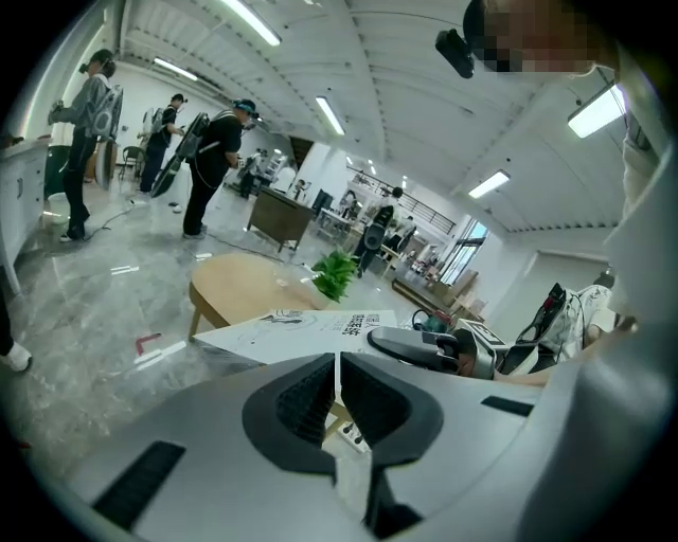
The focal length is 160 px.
nearer item, the spot at (395,379) vs the spot at (364,294):
The spot at (395,379).
Euclidean distance the spot at (421,292) to the spot at (364,294):
6.4 ft.
depth to the spot at (421,292):
12.1 ft.
